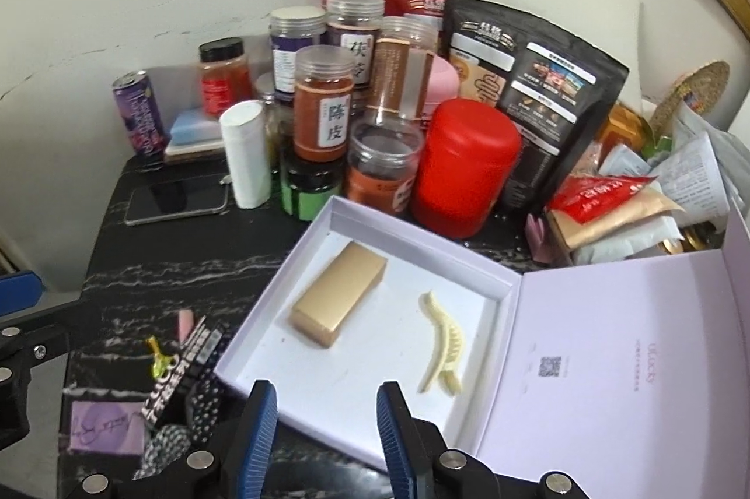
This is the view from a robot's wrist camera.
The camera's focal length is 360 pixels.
<question>The arm sets a ruler down so it separates the cream plastic hair clip from the lilac card at (106, 429). Which side of the ruler is the cream plastic hair clip on in the image, left or right?
A. right B. left</question>
<answer>A</answer>
<question>Which direction, left or right as seen in the image, should the lilac card at (106, 429) be nudged to get it farther from the cream plastic hair clip?
A. left B. right</question>
<answer>A</answer>
<question>A horizontal line sweeps up the photo from the bottom edge. Which of the lilac card at (106, 429) or the glossy red canister does it touch first?
A. the glossy red canister B. the lilac card</question>
<answer>B</answer>
